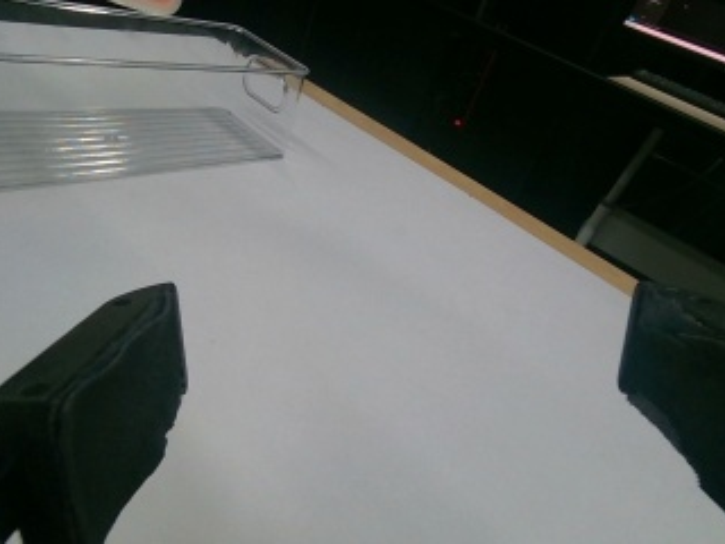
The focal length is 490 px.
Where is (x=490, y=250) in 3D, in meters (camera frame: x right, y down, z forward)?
(0.103, -0.017, 0.399)

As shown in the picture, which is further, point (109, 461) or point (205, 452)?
point (205, 452)

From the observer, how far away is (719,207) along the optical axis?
4.905 feet

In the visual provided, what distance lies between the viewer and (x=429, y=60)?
64.86 inches

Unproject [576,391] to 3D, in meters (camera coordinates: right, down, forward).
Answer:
(0.125, 0.070, 0.289)

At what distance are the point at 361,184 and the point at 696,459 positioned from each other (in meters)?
0.36

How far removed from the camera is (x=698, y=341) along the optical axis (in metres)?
0.07

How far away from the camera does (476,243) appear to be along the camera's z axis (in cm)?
40.1

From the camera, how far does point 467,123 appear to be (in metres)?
1.90

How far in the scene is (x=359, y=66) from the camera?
159.7cm

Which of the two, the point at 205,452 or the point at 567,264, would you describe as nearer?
the point at 205,452

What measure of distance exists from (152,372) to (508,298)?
0.993ft

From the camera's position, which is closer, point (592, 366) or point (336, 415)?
point (336, 415)

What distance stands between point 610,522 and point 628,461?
4.6cm

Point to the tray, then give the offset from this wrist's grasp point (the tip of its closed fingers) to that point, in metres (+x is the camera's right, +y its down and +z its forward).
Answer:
(48, 141), offset (-0.208, -0.090, 0.197)

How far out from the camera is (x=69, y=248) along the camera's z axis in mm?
247

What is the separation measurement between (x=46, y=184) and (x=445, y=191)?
32.0 centimetres

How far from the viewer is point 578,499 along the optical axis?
0.739ft
